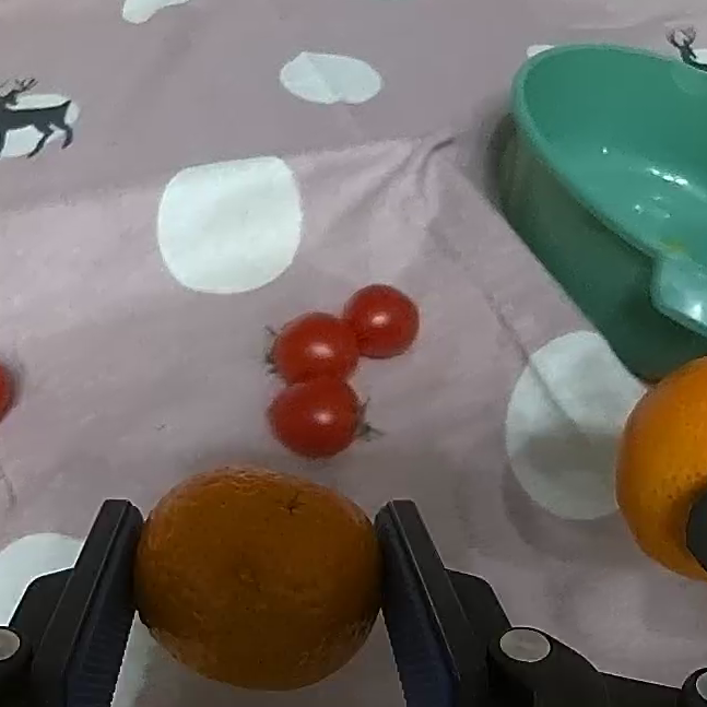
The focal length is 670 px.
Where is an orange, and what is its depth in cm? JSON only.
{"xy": [257, 570], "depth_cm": 9.4}
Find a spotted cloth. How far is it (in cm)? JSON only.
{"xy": [99, 92], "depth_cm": 40.0}
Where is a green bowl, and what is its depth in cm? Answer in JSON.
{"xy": [646, 176], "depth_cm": 34.0}
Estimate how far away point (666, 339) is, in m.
0.220
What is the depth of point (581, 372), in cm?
22.6
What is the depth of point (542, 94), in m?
0.301
